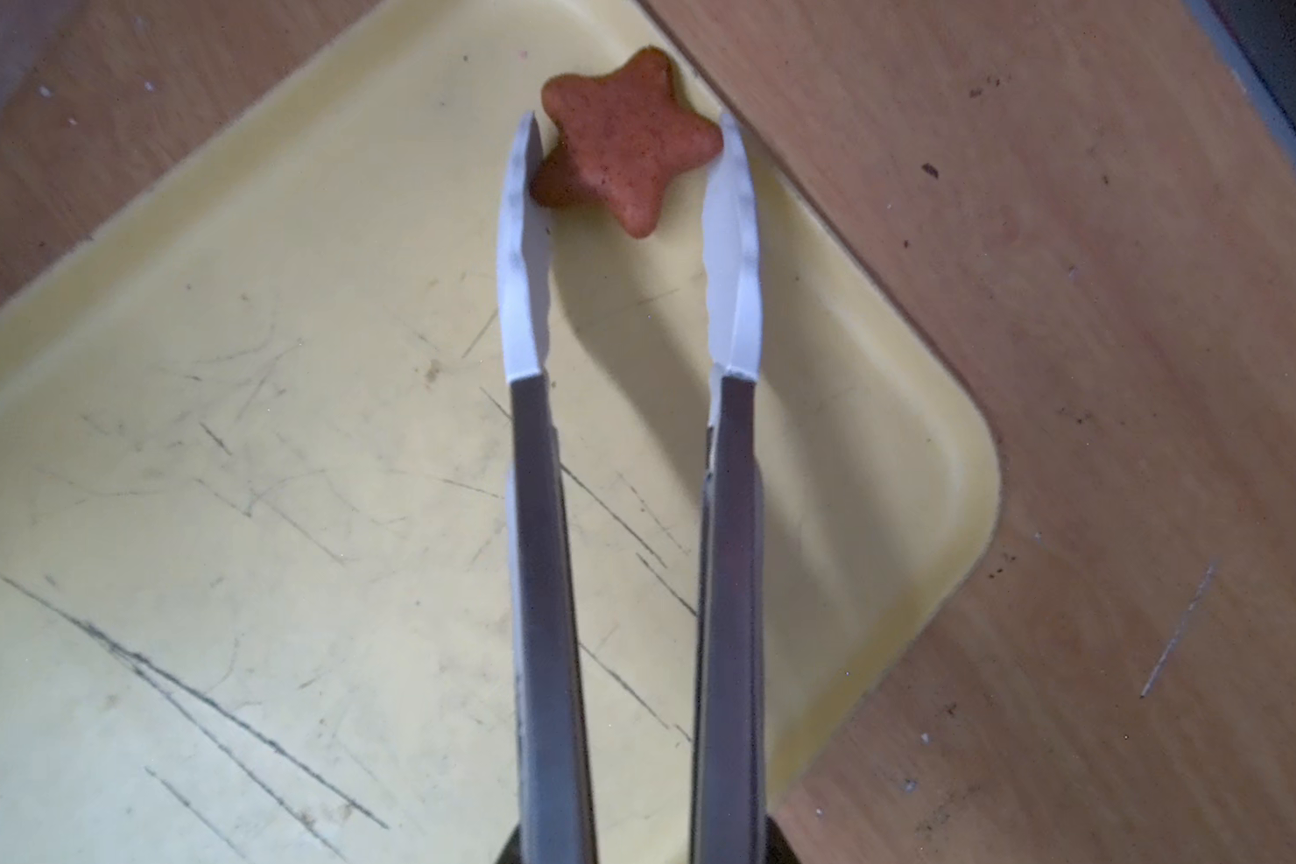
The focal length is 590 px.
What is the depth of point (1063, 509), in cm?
19.4
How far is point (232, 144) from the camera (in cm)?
16.2
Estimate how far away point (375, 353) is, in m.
0.163
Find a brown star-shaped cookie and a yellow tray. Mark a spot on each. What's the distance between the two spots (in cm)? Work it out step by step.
Brown star-shaped cookie: pixel (626, 148), depth ≈ 15.9 cm
Yellow tray: pixel (144, 541), depth ≈ 15.2 cm
Gap in the image plane ≈ 15.9 cm
Depth gap = 15.9 − 15.2 = 0.7 cm
Total distance = √(gap in the image plane² + depth gap²) = √(15.9² + 0.7²) = 15.9 cm
